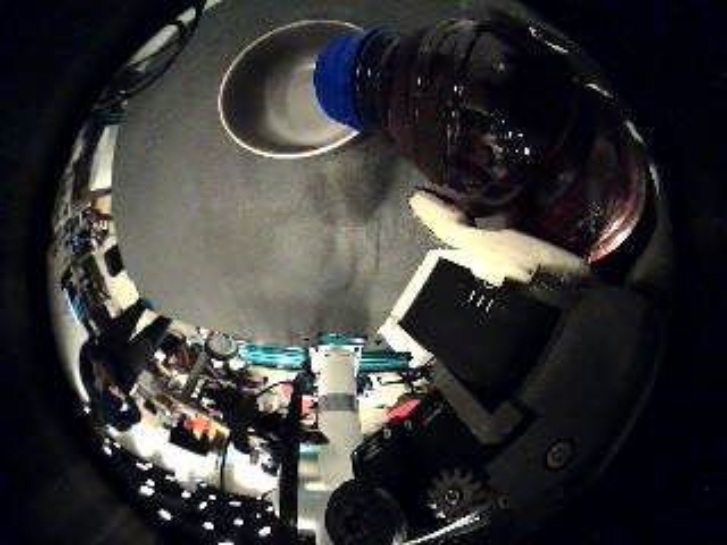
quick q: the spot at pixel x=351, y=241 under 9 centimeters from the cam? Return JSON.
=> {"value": false}
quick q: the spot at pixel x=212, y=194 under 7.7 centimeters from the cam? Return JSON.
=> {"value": false}
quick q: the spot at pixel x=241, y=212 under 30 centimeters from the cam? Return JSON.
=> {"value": true}
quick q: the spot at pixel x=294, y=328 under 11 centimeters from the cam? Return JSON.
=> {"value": false}
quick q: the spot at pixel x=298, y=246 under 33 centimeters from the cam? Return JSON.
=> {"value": true}
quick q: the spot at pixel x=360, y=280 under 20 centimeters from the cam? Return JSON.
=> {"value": false}
